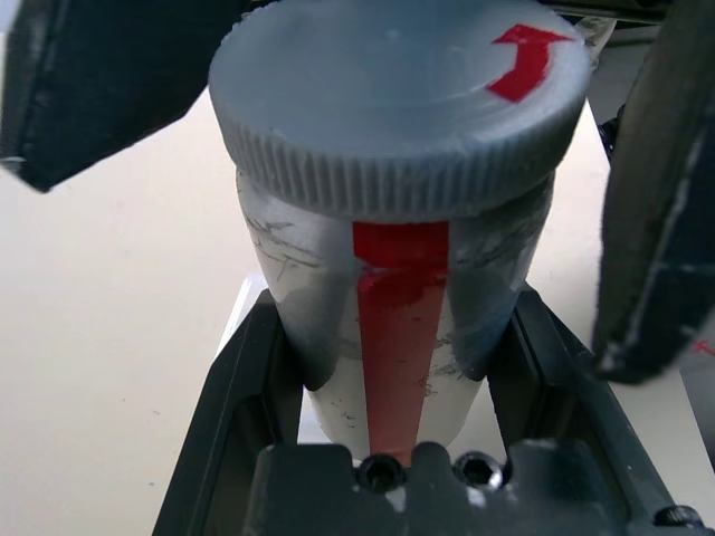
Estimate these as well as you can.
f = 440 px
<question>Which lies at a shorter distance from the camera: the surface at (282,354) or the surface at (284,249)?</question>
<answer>The surface at (284,249) is in front.</answer>
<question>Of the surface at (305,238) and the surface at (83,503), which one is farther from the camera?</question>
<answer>The surface at (83,503) is the farther one.</answer>
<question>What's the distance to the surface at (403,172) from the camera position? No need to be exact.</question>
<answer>It's 0.05 meters away.</answer>
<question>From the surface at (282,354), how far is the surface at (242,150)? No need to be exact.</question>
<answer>Best guess: 0.05 meters.</answer>
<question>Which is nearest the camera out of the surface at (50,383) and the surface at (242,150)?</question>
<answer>The nearer one is the surface at (242,150).</answer>
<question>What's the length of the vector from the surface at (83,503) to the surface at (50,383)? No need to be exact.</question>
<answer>About 0.08 meters apart.</answer>
